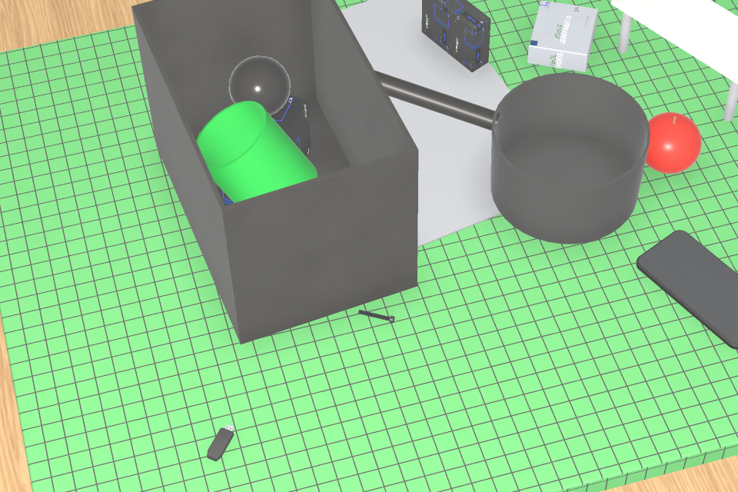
Question: From the camera's point of view, is point (395, 184) or point (609, 154) farther away?
A: point (395, 184)
B: point (609, 154)
Answer: B

Question: Is distance camera to point (331, 74) smaller than 3 meters?
A: Yes
B: No
Answer: A

Question: Say which is more distant from the camera: the plug located at (220, 443) or point (555, 61).
A: point (555, 61)
B: the plug located at (220, 443)
Answer: A

Question: Measure how far the pot located at (555, 150) and the plug located at (220, 443) are from each other.
A: 0.31 meters
B: 0.53 meters
Answer: B

Question: For this image, determine the depth of the pot located at (555, 150).
A: 1.86 meters
B: 3.47 meters
C: 6.47 meters
Answer: A

Question: I'd like the distance from the camera to the bolt located at (377, 316).
A: 2.63 meters
B: 4.03 meters
C: 1.13 meters
D: 1.72 meters
Answer: D

Question: Kindly provide the distance between the box located at (563, 36) and the bolt located at (377, 316).
A: 1.70 meters
B: 0.87 meters
C: 0.23 meters
D: 0.45 meters
Answer: D

